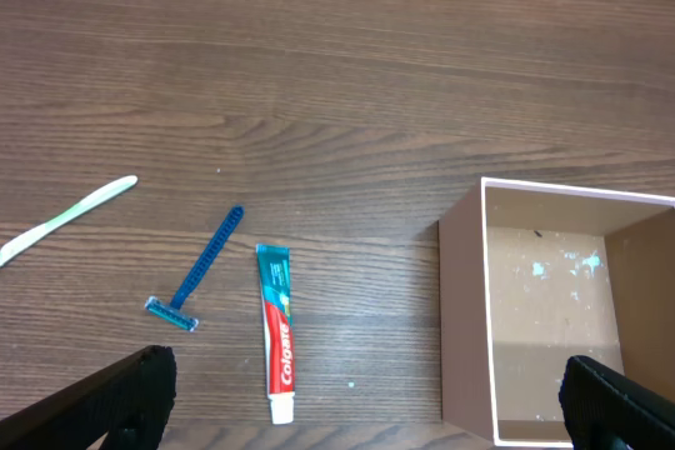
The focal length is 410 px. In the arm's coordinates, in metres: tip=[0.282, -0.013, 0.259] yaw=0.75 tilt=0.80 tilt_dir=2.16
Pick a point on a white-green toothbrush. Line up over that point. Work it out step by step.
White-green toothbrush: pixel (43, 230)
Going straight down, the gripper lands at: (313, 367)
Error right in the image ≈ -0.234 m
Error up in the image ≈ 0.106 m
Image right, in the arm's axes = (cos(yaw), sin(yaw)) = (cos(0.75), sin(0.75)) = (0.732, 0.682)
Image up, in the arm's axes = (-sin(yaw), cos(yaw)) = (-0.682, 0.732)
Move = error right × image right + error up × image up = -0.234 × (0.732, 0.682) + 0.106 × (-0.682, 0.732) = (-0.244, -0.082) m
Goal = tip + move = (0.282, -0.013) + (-0.244, -0.082) = (0.038, -0.095) m
Distance to move = √((-0.244)² + (-0.082)²) = 0.257 m
Lined up before the move (within 0.02 m)? 0.257 ≥ 0.02, so no
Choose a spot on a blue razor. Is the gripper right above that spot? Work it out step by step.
Blue razor: pixel (199, 275)
Going straight down, the gripper lands at: (313, 367)
Error right in the image ≈ -0.102 m
Error up in the image ≈ 0.073 m
Image right, in the arm's axes = (cos(yaw), sin(yaw)) = (cos(0.75), sin(0.75)) = (0.732, 0.682)
Image up, in the arm's axes = (-sin(yaw), cos(yaw)) = (-0.682, 0.732)
Move = error right × image right + error up × image up = -0.102 × (0.732, 0.682) + 0.073 × (-0.682, 0.732) = (-0.124, -0.016) m
Goal = tip + move = (0.282, -0.013) + (-0.124, -0.016) = (0.158, -0.029) m
Distance to move = √((-0.124)² + (-0.016)²) = 0.125 m
Lined up (within 0.02 m)? 0.125 ≥ 0.02, so no
